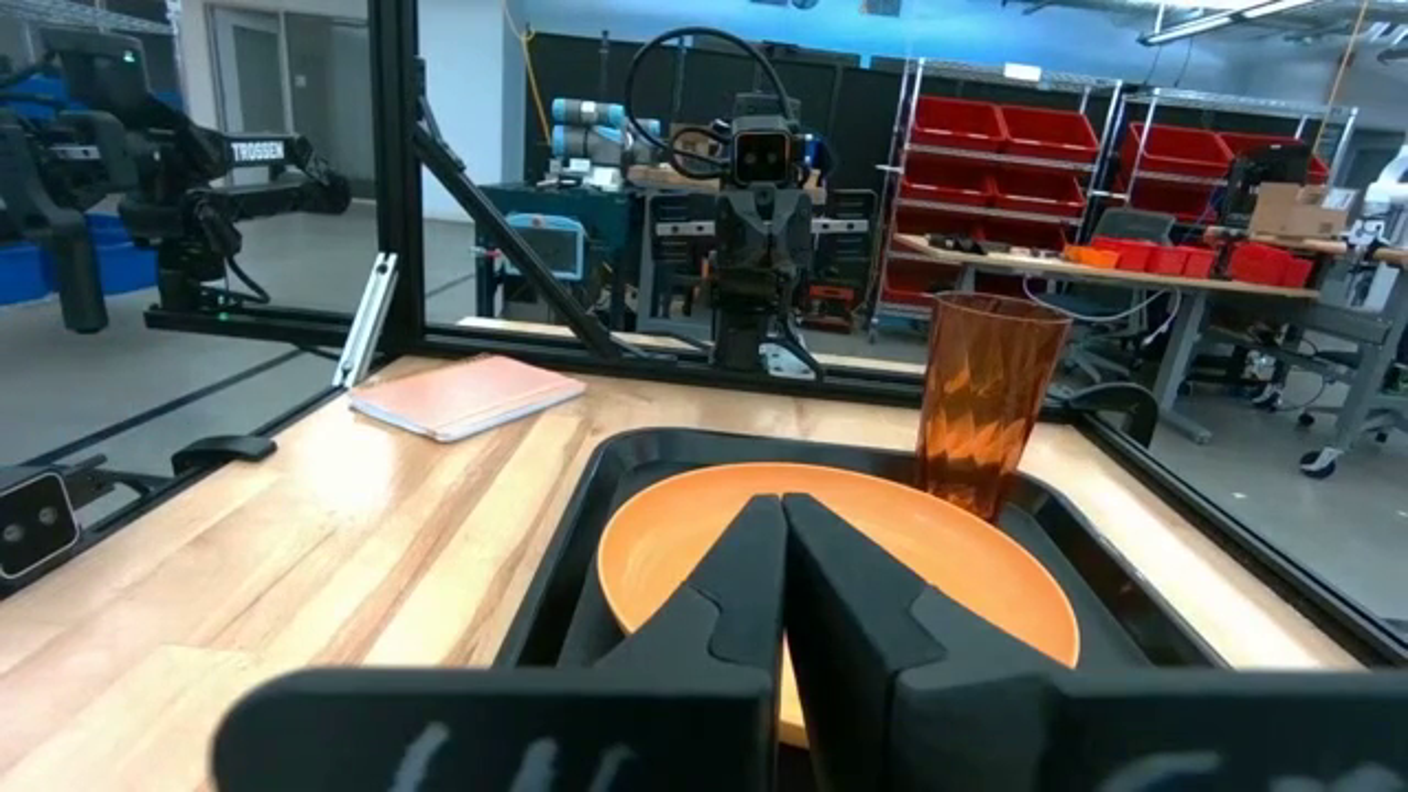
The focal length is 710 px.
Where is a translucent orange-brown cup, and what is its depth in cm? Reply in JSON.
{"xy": [999, 333], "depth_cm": 45.1}
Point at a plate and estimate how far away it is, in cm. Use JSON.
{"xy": [960, 553], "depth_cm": 43.1}
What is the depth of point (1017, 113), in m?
3.574
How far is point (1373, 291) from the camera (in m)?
3.079
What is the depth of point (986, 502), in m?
0.495
